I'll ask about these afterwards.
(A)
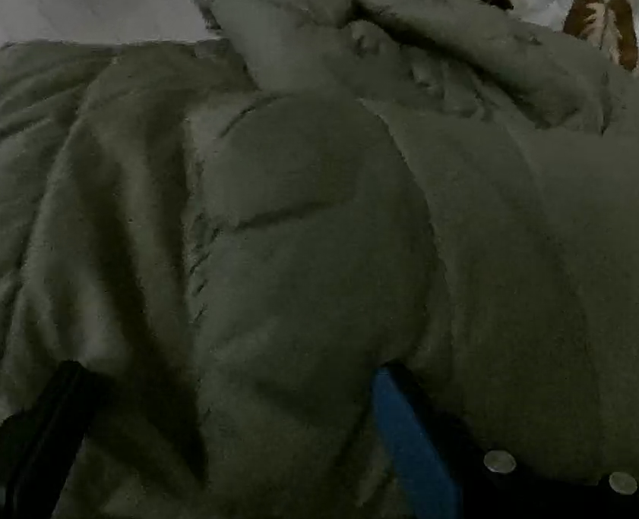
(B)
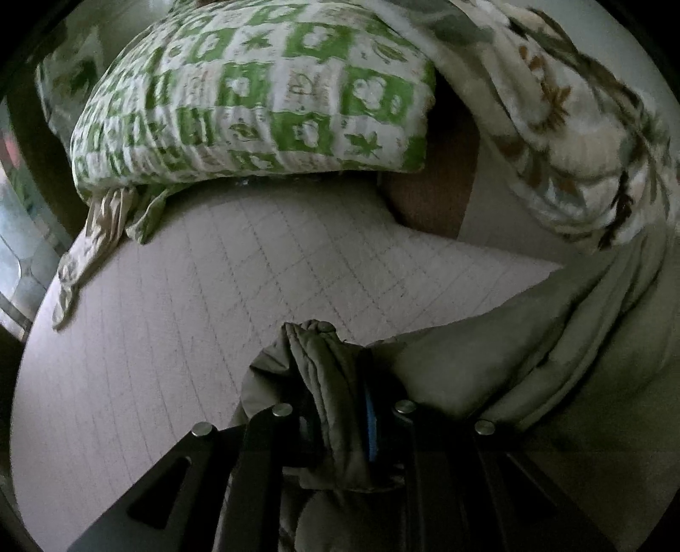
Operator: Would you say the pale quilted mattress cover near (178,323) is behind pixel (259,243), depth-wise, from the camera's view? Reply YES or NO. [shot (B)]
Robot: NO
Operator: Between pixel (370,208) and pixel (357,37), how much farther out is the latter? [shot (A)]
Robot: roughly 6.6 cm
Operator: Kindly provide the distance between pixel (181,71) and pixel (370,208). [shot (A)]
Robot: roughly 9.8 cm
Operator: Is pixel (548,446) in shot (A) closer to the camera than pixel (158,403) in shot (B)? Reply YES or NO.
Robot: YES
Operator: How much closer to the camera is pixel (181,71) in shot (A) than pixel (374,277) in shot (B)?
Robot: 7.4 cm
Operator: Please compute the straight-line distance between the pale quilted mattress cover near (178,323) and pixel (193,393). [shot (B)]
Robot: roughly 6.8 cm
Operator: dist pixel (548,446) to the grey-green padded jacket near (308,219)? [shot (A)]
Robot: roughly 10.2 cm
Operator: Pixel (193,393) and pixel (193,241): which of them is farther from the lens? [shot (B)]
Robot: pixel (193,241)
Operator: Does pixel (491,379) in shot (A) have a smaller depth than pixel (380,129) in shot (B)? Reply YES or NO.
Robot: YES
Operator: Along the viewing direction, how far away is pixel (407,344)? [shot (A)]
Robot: roughly 12.6 cm
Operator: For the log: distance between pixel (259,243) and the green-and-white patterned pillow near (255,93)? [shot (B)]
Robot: roughly 14.6 cm
